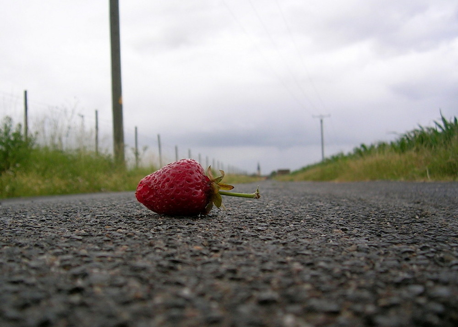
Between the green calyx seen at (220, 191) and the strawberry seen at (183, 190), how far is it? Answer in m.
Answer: about 0.02 m
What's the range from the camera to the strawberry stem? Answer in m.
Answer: about 0.23 m
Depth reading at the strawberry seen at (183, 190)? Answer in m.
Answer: about 0.22 m
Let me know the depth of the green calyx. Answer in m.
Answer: about 0.23 m
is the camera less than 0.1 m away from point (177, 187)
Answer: no
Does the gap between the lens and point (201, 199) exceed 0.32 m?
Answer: no
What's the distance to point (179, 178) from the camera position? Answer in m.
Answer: about 0.22 m
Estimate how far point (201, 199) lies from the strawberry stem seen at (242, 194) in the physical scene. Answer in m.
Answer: about 0.02 m
